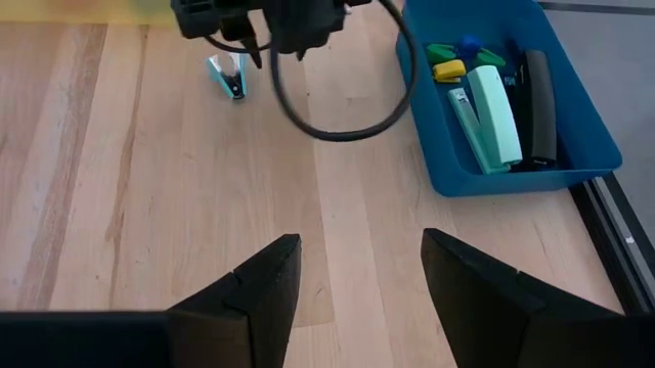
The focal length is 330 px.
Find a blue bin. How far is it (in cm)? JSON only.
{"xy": [501, 20], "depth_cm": 45.3}
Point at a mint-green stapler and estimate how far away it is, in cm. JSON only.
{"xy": [489, 128], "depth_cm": 36.3}
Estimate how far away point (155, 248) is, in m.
0.301
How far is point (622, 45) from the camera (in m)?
2.028
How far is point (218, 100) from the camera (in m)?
0.379
